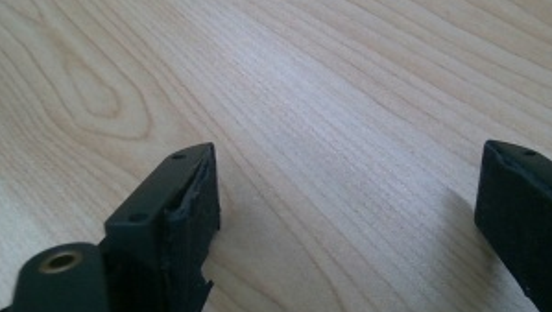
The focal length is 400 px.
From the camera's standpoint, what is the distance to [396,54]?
130 mm

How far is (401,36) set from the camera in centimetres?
13.4

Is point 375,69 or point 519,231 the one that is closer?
point 519,231

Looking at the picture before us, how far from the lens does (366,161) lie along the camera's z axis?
4.44 inches

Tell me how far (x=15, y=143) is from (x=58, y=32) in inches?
1.78

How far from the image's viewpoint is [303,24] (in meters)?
0.139

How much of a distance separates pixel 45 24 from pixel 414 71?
13.1cm

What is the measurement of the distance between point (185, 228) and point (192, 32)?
9.1cm

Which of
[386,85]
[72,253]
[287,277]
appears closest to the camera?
[72,253]

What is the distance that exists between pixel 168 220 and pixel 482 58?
0.113 m

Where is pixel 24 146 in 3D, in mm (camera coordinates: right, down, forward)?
(-74, -3, 125)

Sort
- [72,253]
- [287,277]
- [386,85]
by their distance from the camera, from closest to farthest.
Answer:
[72,253], [287,277], [386,85]

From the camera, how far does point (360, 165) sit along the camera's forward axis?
4.43 inches

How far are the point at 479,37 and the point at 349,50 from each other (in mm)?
45

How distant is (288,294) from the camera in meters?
0.098

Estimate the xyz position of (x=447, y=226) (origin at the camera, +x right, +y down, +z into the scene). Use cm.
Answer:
(4.5, 1.8, 10.2)

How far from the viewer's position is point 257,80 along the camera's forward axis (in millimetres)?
130

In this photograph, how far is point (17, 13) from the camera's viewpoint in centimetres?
15.3

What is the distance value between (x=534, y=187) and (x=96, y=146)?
11.3 cm

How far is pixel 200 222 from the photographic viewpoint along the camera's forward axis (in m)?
0.082

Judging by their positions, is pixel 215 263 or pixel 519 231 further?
pixel 215 263

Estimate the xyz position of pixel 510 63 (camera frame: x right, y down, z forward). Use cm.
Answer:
(7.8, -3.1, 12.4)

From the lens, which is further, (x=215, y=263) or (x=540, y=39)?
(x=540, y=39)
